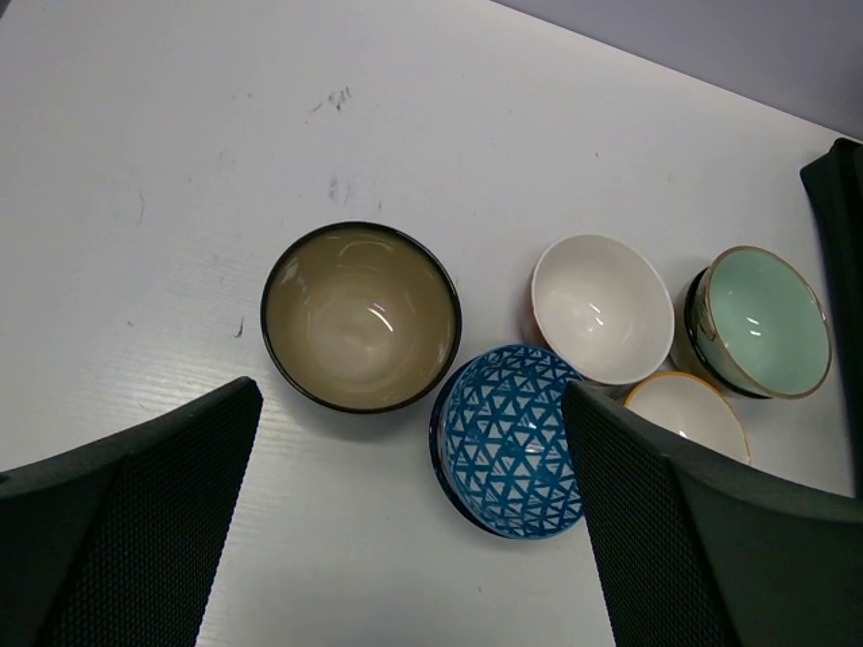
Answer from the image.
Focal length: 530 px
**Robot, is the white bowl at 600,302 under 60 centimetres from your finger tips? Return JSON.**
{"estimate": true}

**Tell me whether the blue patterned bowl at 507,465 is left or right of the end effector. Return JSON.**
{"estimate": "right"}

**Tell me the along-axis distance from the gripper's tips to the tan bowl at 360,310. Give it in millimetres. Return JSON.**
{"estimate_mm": 164}

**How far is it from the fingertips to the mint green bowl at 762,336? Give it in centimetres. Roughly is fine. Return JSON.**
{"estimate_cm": 40}

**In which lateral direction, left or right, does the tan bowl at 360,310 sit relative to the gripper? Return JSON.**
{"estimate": "left"}

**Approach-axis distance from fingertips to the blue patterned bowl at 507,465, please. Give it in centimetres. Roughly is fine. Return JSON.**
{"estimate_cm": 8}

